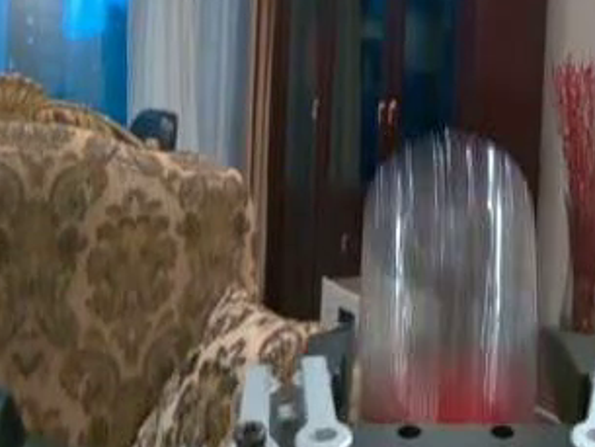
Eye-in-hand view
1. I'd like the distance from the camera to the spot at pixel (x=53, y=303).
132.6 cm.
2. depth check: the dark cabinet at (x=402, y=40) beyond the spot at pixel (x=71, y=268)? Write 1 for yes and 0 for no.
1
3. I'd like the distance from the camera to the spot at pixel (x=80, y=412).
133.8 cm.
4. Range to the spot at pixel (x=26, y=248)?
131.0 cm.
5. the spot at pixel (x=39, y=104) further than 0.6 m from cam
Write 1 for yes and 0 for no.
1
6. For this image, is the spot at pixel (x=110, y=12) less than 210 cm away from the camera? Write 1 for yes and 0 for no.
0
